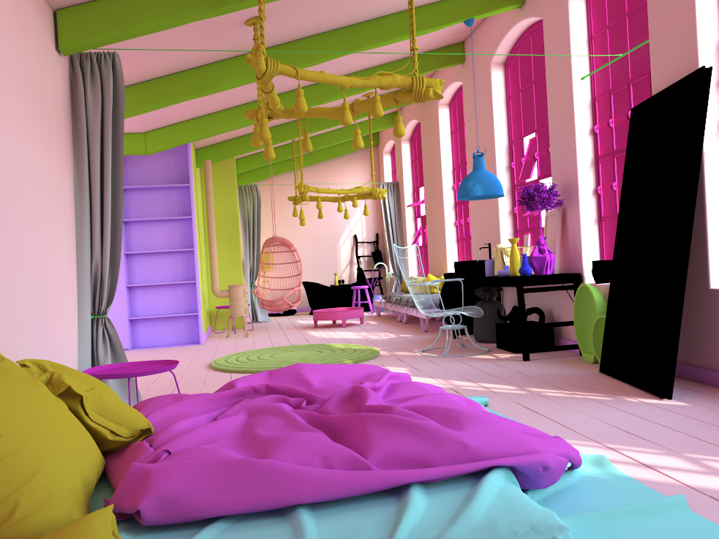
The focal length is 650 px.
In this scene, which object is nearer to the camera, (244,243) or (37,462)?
(37,462)

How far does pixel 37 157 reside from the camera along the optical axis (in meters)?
4.00

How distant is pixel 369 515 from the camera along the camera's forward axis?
206 centimetres

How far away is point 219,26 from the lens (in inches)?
229

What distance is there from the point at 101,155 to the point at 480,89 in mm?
5480

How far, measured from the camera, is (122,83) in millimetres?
4950

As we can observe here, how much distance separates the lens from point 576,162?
6.42 metres

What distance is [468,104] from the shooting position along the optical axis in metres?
9.27

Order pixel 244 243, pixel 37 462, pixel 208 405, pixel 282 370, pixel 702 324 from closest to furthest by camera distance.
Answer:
pixel 37 462
pixel 208 405
pixel 282 370
pixel 702 324
pixel 244 243

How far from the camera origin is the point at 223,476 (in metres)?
2.08

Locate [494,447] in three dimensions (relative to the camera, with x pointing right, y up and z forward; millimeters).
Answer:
(504, -662, 2412)

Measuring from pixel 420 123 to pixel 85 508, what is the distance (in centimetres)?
1122

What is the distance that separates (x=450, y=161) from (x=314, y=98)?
285 centimetres

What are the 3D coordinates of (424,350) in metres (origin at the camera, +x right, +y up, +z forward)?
(0.74, -0.92, 7.37)

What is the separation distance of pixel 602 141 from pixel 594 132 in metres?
0.15

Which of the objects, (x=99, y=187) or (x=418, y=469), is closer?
(x=418, y=469)

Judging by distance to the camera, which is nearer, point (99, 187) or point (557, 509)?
point (557, 509)

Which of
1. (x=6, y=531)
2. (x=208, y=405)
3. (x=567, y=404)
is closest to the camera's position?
(x=6, y=531)

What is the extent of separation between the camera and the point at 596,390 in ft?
15.6

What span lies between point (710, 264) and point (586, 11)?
10.1ft

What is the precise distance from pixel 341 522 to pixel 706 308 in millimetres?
3754

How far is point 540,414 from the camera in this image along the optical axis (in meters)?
4.16

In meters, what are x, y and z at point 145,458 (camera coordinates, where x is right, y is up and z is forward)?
(-0.79, -0.70, 2.39)
